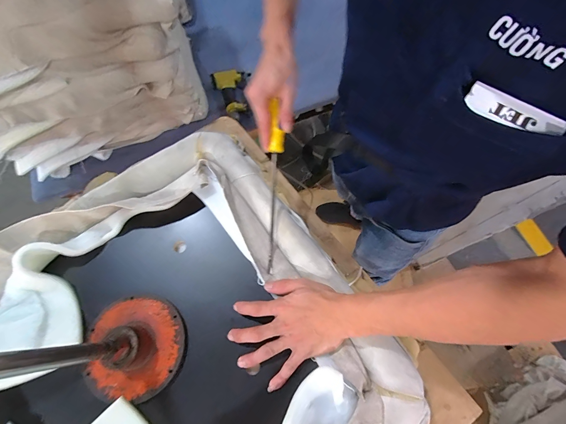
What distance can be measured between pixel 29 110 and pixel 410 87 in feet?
2.757

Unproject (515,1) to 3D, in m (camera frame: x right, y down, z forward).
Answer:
(0.125, -0.113, 0.151)

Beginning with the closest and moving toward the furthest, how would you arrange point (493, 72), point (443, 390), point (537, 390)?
1. point (493, 72)
2. point (443, 390)
3. point (537, 390)

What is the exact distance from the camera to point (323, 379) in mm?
366

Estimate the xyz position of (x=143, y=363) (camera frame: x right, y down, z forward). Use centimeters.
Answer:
(-19.6, 21.3, 39.7)

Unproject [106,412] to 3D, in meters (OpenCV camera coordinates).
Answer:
(-0.227, 0.258, 0.362)

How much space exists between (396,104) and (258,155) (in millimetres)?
389

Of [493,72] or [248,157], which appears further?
[248,157]

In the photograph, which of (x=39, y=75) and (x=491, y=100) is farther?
(x=39, y=75)

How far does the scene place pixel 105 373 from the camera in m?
0.399

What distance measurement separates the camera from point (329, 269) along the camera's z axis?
0.432 meters

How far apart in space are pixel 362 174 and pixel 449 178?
6.02 inches

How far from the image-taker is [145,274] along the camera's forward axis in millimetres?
452

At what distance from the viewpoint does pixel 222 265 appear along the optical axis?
0.486 meters

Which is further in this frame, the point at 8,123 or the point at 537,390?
the point at 537,390

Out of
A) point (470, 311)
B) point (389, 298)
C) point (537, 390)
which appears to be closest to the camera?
point (470, 311)

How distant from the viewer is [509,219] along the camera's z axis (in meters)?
0.724

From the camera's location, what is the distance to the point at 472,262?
143.5 centimetres

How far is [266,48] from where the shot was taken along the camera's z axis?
0.412m

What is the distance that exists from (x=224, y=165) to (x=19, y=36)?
50.4 cm

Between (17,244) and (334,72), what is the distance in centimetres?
116.1

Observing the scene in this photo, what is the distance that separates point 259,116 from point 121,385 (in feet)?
1.422

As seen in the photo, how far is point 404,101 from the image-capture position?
244 mm
